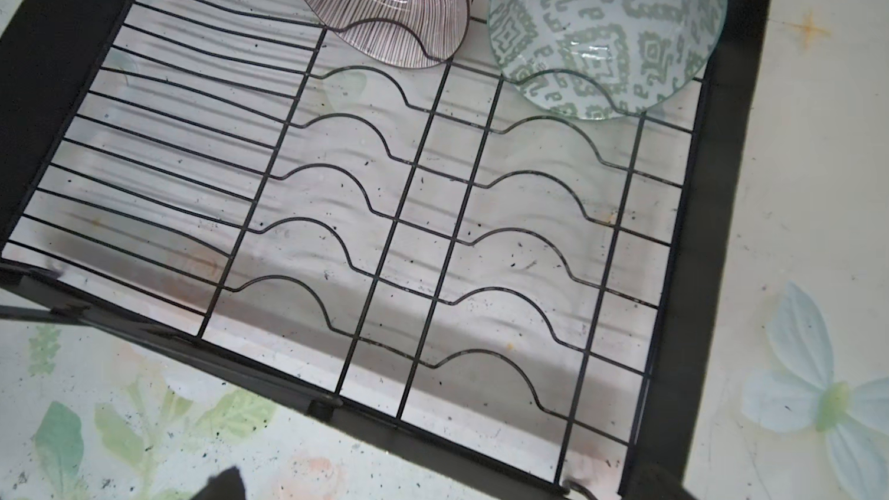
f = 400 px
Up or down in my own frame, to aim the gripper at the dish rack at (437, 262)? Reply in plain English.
To aim directly at the dish rack at (437, 262), the end effector must shift, in its own frame, down.
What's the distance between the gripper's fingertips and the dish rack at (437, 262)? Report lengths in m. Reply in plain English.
The dish rack lies roughly 0.163 meters from the fingertips.
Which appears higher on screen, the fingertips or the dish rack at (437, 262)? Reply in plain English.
The dish rack at (437, 262) is higher in the image.
